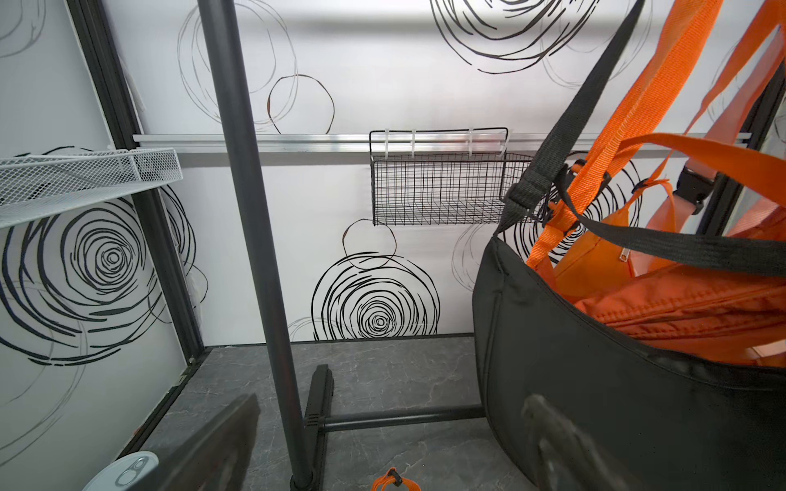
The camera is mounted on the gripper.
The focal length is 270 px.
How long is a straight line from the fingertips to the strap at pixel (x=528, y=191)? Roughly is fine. 20 centimeters
